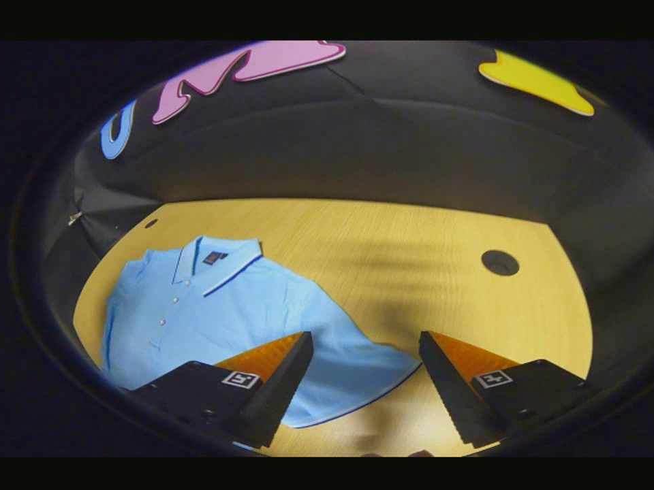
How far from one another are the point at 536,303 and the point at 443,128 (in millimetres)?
308

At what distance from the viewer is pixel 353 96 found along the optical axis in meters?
0.226

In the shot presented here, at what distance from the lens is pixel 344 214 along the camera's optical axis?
0.390 m

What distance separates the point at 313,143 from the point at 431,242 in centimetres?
26.1

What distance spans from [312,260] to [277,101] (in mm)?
281

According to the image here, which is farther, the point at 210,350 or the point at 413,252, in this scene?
the point at 413,252

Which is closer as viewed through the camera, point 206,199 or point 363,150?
point 363,150

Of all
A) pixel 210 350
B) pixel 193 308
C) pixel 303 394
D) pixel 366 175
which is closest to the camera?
pixel 303 394

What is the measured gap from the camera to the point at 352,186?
38.4 centimetres

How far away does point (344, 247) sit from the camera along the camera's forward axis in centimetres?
31.9

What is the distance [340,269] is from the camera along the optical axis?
11.20 inches

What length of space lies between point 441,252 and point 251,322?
0.277 m

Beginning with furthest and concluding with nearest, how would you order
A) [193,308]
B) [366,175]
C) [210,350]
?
[366,175], [193,308], [210,350]

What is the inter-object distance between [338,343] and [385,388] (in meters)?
0.070

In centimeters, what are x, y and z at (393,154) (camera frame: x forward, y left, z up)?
(29.9, -9.8, 16.1)

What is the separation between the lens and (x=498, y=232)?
0.978ft

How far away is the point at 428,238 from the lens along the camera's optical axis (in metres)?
0.310

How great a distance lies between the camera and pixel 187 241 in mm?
410

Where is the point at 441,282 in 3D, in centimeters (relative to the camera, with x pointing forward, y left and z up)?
(24.2, -14.2, -5.3)

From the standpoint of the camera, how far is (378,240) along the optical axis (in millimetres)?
322

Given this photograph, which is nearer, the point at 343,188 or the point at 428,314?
the point at 428,314

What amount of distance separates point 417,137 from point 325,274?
25.7cm

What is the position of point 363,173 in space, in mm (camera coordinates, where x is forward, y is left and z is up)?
(351, -59, 141)
